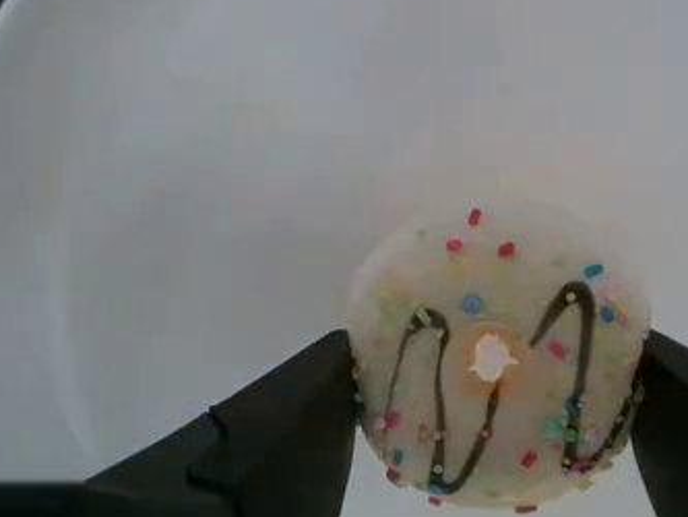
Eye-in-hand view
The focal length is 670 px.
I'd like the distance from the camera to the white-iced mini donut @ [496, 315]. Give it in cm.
About 9.4 centimeters
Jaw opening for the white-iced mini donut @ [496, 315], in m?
About 0.040 meters
